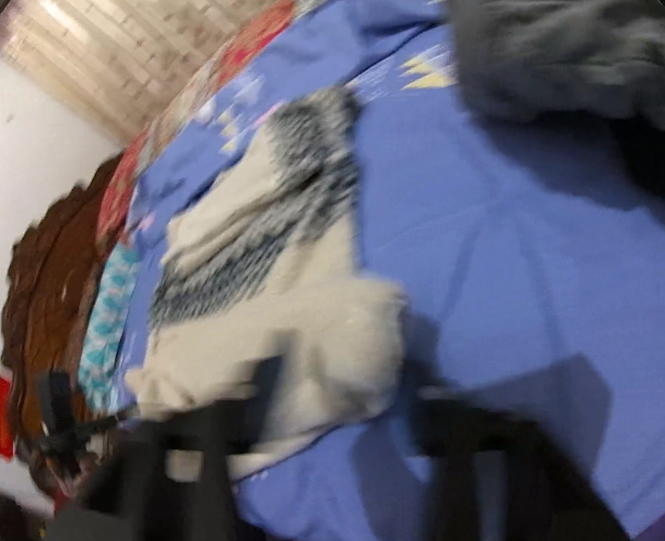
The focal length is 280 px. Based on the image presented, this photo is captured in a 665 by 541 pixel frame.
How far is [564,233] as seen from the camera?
12.4cm

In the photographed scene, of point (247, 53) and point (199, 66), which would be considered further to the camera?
point (199, 66)

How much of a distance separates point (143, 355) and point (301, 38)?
29.20 inches

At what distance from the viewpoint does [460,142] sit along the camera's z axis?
20.5 cm

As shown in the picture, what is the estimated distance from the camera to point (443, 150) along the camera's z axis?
0.703 feet

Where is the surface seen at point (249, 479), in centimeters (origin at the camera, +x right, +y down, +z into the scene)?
(-7.5, 18.5, 19.2)

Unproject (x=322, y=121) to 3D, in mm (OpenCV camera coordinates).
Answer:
(-12, -178, 306)

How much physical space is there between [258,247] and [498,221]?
0.240 meters

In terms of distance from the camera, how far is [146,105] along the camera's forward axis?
109.8 cm

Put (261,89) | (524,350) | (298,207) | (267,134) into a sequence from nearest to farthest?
(524,350) < (298,207) < (267,134) < (261,89)

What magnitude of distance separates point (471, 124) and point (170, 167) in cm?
78.1

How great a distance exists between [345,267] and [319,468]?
0.152 metres

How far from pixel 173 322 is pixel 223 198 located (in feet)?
0.640

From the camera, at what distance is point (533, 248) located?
0.444 feet

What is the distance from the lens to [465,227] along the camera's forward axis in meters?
0.173

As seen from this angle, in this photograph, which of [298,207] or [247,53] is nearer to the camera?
[298,207]

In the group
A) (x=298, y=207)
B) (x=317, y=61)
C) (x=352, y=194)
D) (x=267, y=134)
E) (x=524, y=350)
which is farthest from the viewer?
(x=317, y=61)

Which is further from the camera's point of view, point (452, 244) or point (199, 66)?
point (199, 66)

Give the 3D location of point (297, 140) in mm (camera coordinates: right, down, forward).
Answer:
(-42, -155, 310)

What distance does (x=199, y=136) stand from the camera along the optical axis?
61.5cm

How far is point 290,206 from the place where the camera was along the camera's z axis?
302 millimetres

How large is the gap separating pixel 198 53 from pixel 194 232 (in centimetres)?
115.6

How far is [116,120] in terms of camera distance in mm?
1089
